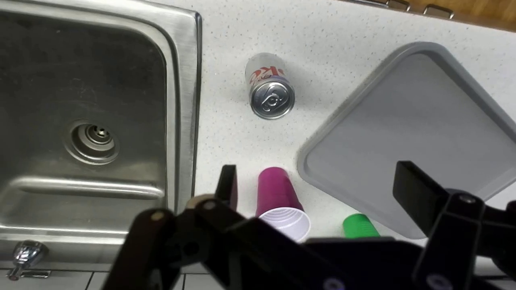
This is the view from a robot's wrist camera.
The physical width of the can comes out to 4.8 cm.
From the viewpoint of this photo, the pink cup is 44.9 cm away.
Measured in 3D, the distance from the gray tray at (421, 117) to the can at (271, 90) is 31.2 cm.
